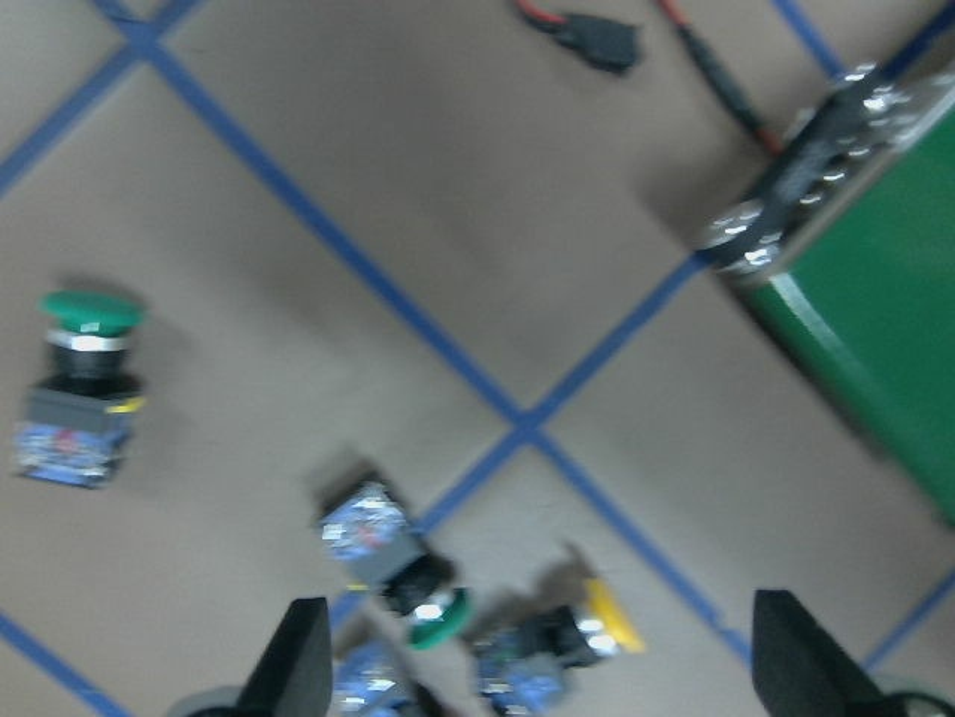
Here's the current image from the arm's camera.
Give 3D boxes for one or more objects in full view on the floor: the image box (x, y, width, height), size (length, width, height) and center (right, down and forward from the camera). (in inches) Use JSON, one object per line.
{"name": "green push button switch", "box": [40, 291, 105, 47], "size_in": [1.4, 0.6, 1.4], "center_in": [-6.2, -0.7, 11.5]}

